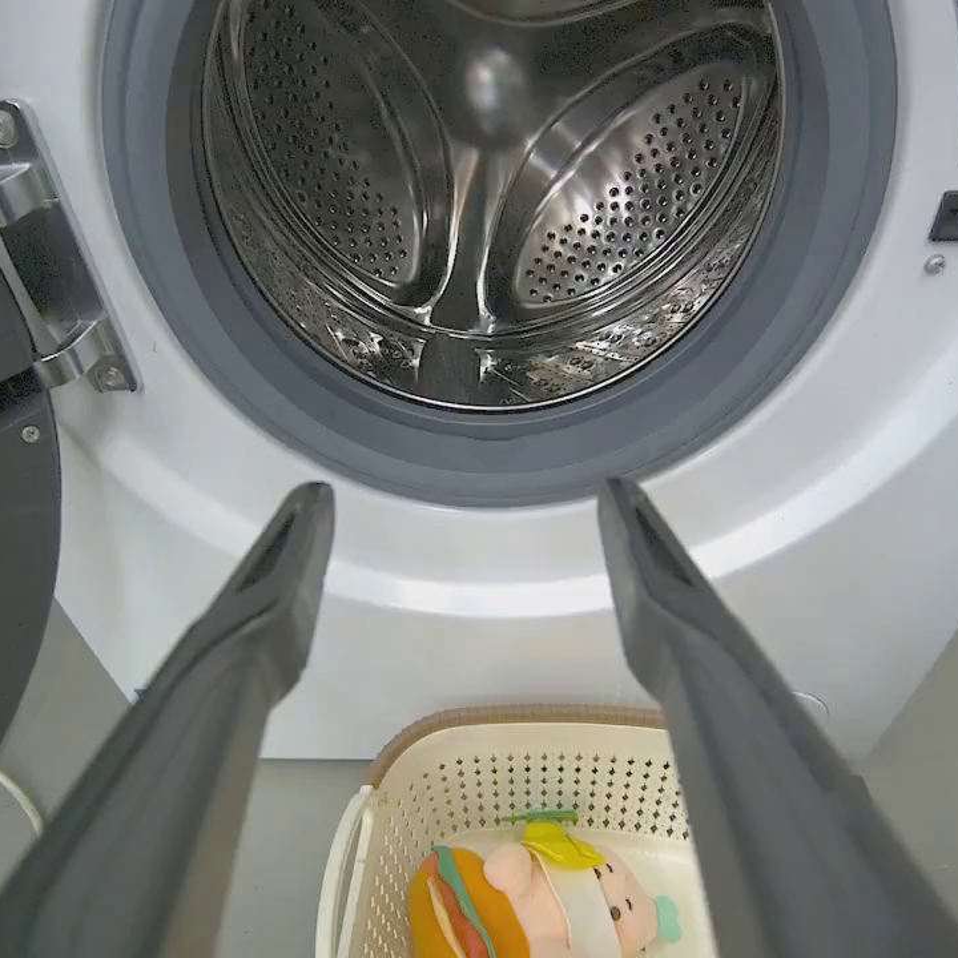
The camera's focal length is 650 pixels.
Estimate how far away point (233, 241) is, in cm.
34.7
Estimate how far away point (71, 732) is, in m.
0.63
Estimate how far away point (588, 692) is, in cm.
47.9
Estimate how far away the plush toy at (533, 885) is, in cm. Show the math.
Real size: about 16.1 cm
Edge pixels: (413, 885), (640, 885)
Size in pixels = 640 - 413 = 227 px
Depth = focal length * real size / size in pixels = 650 * 16.1 / 227 = 46.1 cm
